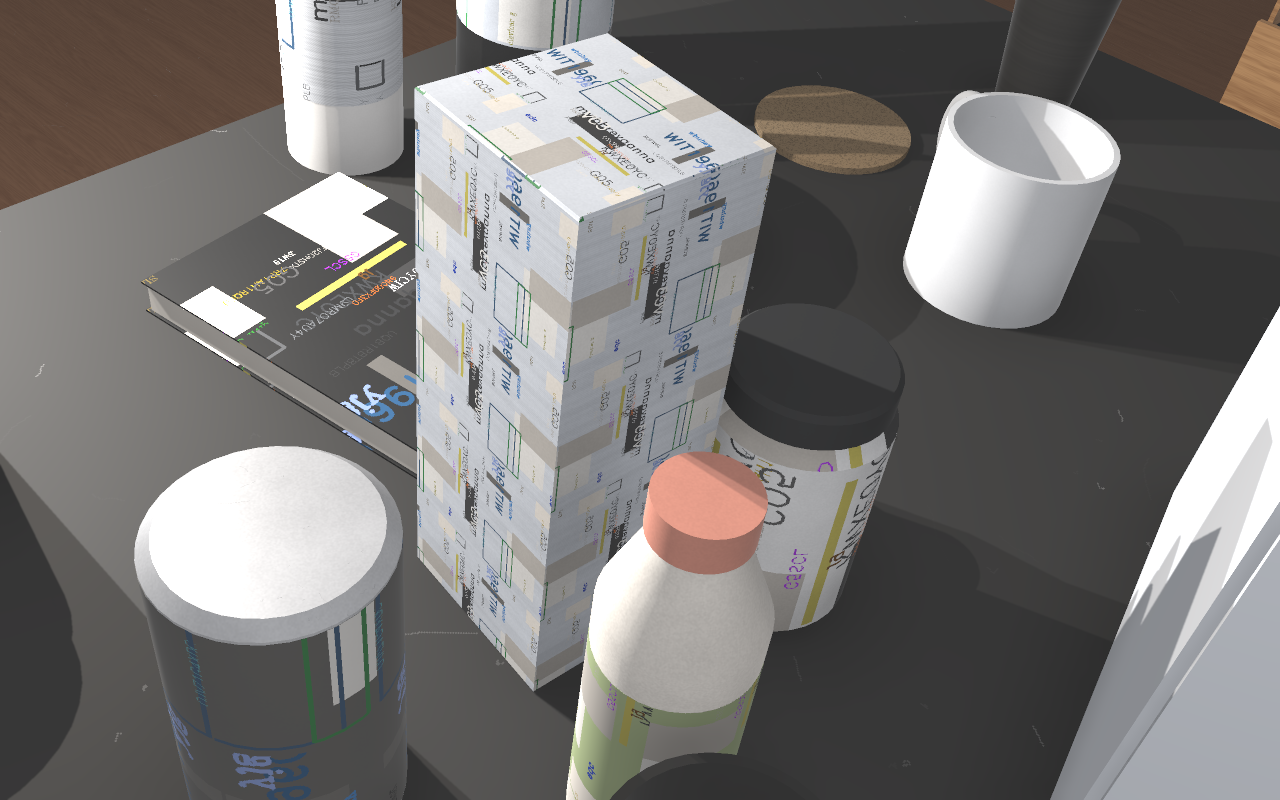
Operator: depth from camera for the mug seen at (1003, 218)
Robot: 58.5 cm
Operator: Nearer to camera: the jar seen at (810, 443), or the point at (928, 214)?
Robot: the jar seen at (810, 443)
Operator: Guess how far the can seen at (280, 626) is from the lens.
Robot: 30.5 cm
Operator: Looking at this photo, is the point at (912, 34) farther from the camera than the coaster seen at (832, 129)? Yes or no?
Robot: yes
